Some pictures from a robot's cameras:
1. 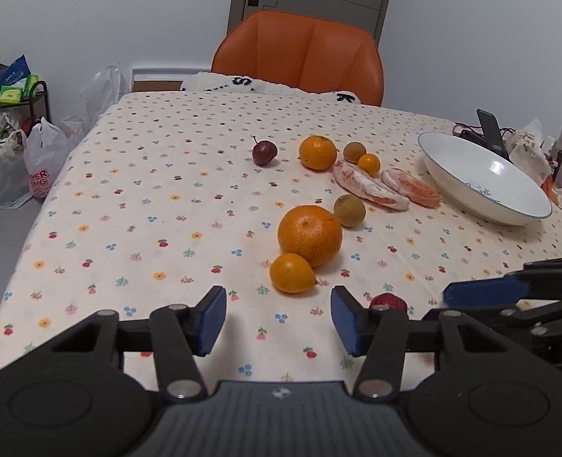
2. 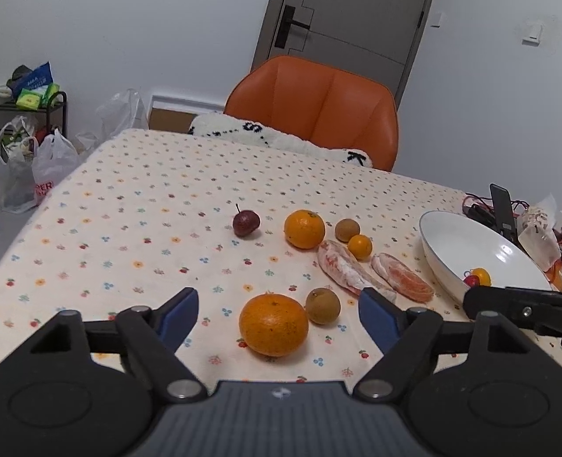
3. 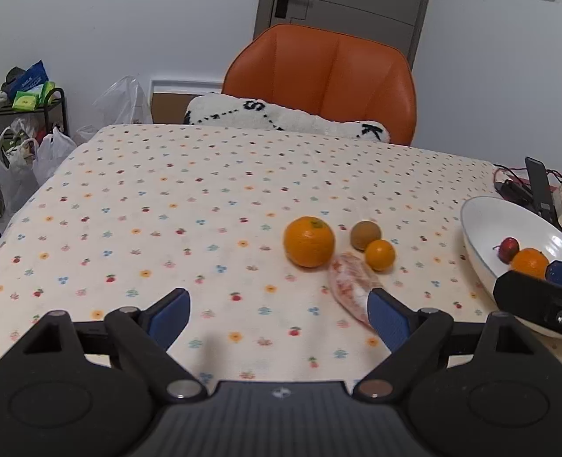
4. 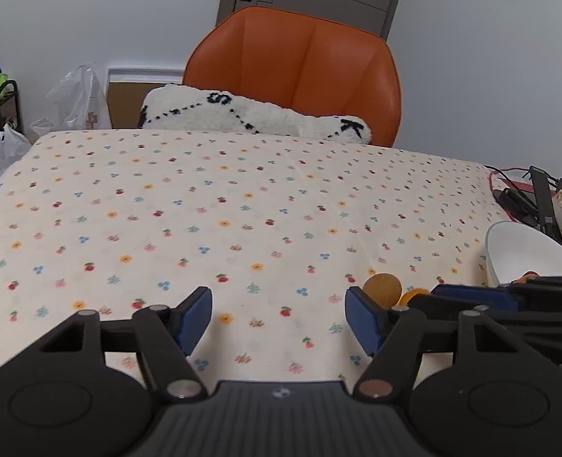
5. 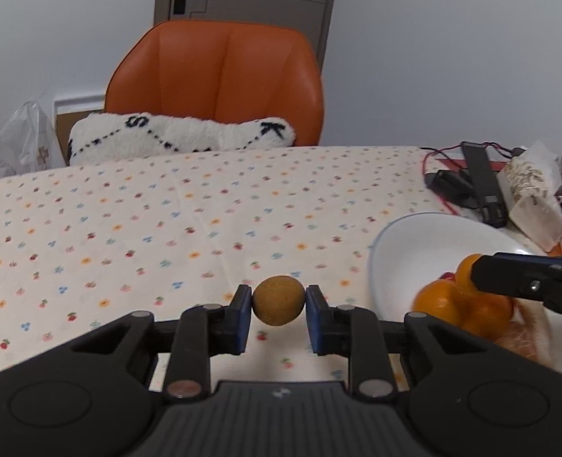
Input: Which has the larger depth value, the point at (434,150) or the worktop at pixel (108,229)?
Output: point at (434,150)
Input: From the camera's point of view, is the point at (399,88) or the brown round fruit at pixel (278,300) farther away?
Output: point at (399,88)
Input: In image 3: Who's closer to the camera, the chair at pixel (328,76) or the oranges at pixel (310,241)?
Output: oranges
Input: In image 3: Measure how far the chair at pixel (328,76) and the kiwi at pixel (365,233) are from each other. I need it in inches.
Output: 25.0
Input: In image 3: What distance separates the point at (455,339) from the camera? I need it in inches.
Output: 3.3
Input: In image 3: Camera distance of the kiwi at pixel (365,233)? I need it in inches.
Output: 10.5
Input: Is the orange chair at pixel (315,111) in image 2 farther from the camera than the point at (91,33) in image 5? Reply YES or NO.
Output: NO
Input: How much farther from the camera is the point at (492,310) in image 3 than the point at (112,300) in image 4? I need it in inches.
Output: 2.5
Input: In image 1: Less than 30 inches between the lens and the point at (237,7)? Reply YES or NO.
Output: NO
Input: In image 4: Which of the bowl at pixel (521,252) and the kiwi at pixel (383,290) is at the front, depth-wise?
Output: kiwi
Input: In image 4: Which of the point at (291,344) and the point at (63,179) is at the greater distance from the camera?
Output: point at (63,179)
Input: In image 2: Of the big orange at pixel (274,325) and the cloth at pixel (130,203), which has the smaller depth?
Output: big orange
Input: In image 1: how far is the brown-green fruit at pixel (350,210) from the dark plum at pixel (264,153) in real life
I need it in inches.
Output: 4.5
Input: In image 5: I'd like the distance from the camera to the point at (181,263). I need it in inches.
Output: 9.5
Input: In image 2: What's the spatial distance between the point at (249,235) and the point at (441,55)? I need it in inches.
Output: 65.1
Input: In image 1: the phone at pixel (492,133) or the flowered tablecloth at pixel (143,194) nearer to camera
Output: flowered tablecloth
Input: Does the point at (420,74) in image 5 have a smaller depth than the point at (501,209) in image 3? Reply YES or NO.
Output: NO
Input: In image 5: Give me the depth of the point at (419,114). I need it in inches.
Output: 42.7
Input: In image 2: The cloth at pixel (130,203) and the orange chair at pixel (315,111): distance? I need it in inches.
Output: 27.4
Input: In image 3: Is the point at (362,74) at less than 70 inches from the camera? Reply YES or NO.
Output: YES
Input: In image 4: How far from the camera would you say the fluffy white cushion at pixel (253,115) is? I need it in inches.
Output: 24.4
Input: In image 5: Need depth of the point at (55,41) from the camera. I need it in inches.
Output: 40.4
